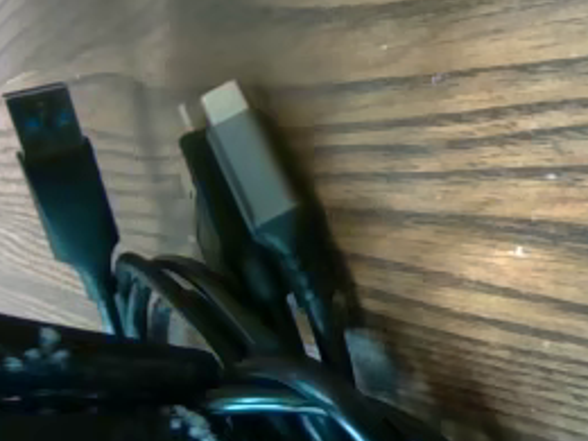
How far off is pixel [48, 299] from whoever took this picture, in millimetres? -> 304 millimetres.
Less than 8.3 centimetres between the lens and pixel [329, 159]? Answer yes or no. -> No.
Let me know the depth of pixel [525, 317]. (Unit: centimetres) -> 10.0 centimetres.
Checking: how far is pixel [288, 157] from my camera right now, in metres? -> 0.138 metres.
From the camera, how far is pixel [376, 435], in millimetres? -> 110 millimetres.
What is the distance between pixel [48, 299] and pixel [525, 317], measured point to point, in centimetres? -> 23.9 centimetres.
